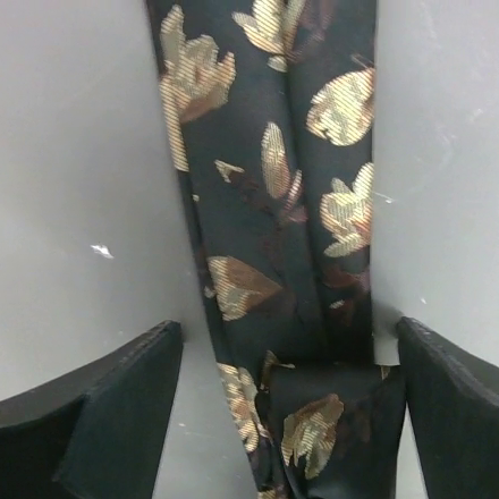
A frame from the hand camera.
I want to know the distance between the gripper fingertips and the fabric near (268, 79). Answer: 0.078 meters.
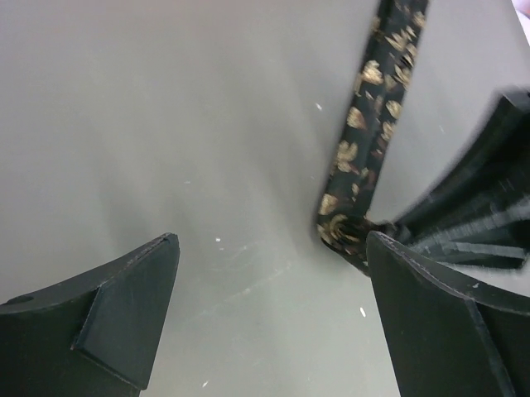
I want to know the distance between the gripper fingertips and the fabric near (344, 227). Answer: 0.128 meters.
